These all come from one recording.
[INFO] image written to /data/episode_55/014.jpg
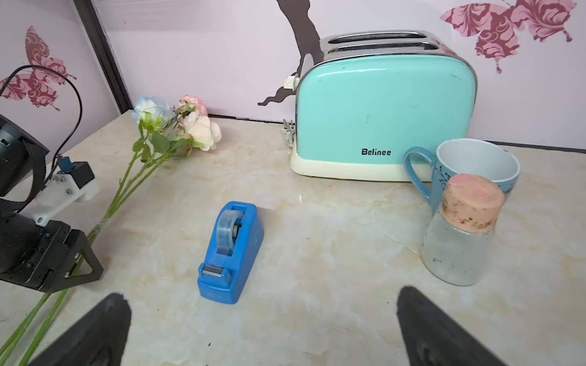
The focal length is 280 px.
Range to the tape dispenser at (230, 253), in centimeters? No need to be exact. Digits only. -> 37
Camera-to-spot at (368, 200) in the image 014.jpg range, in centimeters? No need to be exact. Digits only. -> 47
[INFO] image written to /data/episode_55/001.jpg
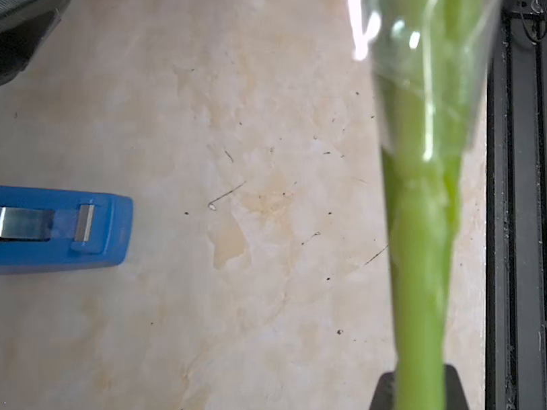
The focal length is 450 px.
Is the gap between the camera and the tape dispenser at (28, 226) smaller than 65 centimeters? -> Yes.
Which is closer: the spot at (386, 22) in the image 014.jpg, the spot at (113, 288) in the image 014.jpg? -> spot at (113, 288) in the image 014.jpg
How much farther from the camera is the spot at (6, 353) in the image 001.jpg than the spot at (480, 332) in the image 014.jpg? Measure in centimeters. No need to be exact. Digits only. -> 10
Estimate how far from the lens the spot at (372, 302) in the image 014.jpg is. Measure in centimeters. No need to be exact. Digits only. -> 35
